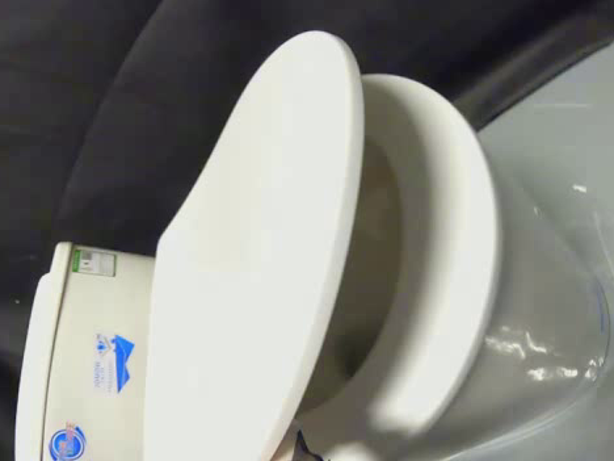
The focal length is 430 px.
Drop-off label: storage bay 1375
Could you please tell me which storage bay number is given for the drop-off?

The drop-off is at storage bay 1375.

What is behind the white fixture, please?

A dark, nearly black backdrop.

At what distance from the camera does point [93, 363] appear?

486 mm.

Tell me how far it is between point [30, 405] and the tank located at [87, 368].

100 mm.

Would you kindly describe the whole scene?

A white toilet appears sideways in the frame, with its lid partly lifted away from the seat. Its cistern, at the lower left, carries a few stickers, including blue ones and a small green and white one. The background is mostly dark, with a pale grey area on the right.

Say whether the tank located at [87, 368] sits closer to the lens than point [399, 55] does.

Yes.

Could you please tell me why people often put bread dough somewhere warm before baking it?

Warmth helps the yeast work faster, so the dough rises.

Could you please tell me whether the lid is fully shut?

No, the lid is partly raised, leaving a gap that shows the bowl.

